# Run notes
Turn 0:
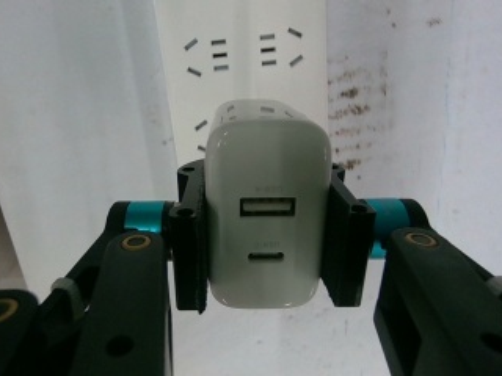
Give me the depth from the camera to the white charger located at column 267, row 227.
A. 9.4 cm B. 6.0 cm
A. 9.4 cm

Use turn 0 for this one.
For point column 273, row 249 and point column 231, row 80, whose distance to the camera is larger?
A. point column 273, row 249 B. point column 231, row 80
B. point column 231, row 80

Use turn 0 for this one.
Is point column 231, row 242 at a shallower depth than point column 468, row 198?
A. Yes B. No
A. Yes

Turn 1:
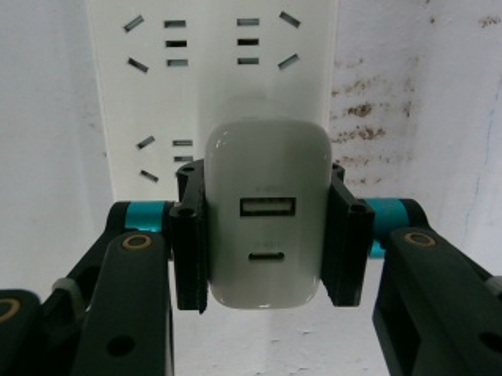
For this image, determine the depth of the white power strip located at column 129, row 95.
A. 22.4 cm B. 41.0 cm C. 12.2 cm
C. 12.2 cm

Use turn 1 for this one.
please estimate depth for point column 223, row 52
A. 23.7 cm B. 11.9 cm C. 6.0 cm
B. 11.9 cm

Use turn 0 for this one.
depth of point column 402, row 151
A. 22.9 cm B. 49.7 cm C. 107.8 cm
A. 22.9 cm

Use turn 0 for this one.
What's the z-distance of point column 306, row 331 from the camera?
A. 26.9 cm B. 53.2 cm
A. 26.9 cm

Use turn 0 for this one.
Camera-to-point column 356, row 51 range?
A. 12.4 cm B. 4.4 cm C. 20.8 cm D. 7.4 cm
C. 20.8 cm

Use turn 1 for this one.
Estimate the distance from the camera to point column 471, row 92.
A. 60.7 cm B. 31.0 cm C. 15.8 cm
C. 15.8 cm

